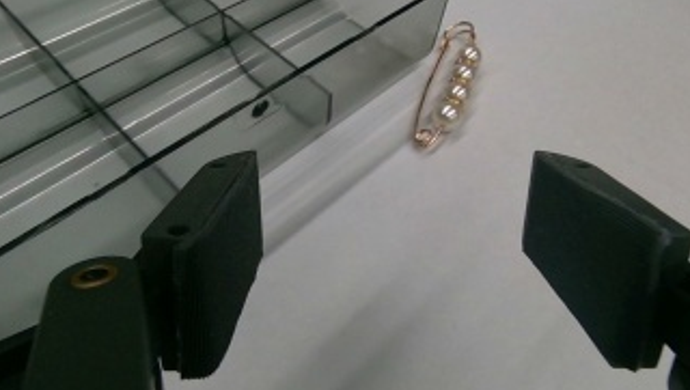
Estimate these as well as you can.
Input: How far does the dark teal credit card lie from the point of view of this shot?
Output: Can't see any dark teal credit card
Input: Give a pixel on a pin, and its distance along the optical axis in millimetres.
Output: (451, 85), 187 millimetres
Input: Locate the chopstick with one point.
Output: Not in this picture
